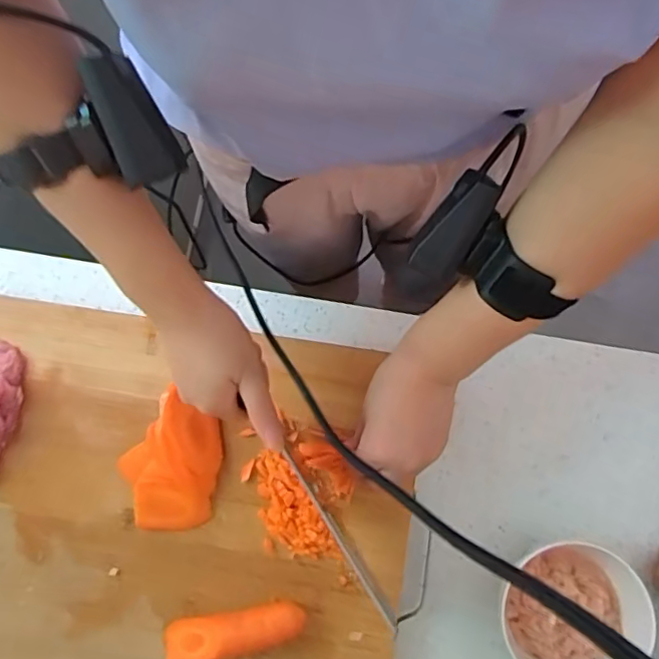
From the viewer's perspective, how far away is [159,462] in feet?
1.573

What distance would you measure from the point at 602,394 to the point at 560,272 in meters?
0.251

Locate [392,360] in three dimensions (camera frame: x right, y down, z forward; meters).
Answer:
(0.048, 0.024, 0.424)

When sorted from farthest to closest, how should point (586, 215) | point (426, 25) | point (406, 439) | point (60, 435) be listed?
point (60, 435), point (406, 439), point (586, 215), point (426, 25)

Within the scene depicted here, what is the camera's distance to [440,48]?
9.24 inches

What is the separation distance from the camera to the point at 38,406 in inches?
20.68

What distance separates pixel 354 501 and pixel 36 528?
0.284 m

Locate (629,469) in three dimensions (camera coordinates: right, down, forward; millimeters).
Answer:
(274, 128, 510)

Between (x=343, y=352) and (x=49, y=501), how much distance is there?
29.5 centimetres

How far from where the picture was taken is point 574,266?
31.8 cm

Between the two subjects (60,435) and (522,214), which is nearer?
(522,214)

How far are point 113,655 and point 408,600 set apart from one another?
256 millimetres

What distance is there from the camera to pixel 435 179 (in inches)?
15.53

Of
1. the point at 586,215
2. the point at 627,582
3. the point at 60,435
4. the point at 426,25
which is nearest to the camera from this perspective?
the point at 426,25

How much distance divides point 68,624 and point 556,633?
40.9 centimetres

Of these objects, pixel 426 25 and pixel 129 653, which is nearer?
pixel 426 25

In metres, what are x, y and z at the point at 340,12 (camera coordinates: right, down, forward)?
(0.004, -0.125, 0.225)

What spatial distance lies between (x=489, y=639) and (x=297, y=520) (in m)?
0.204

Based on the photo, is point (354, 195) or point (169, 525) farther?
point (169, 525)

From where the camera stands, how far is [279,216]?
494 millimetres

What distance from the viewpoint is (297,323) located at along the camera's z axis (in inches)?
21.66

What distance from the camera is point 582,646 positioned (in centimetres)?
44.8

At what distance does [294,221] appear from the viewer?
50.1 centimetres
